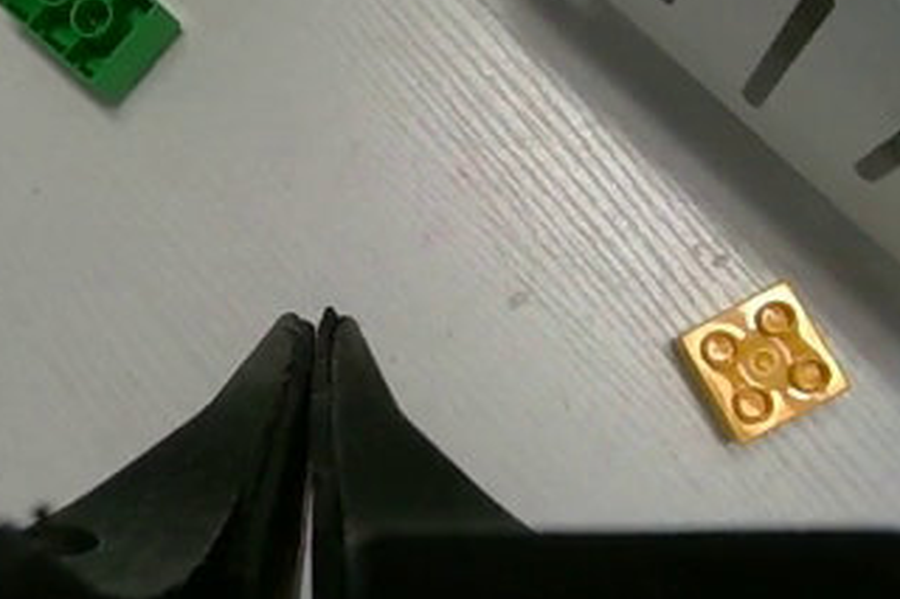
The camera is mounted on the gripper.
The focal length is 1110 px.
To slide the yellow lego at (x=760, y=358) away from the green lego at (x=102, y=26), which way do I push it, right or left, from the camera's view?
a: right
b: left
a
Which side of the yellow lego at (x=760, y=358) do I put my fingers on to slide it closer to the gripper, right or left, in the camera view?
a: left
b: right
b
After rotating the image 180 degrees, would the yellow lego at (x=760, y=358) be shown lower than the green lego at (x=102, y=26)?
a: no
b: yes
a
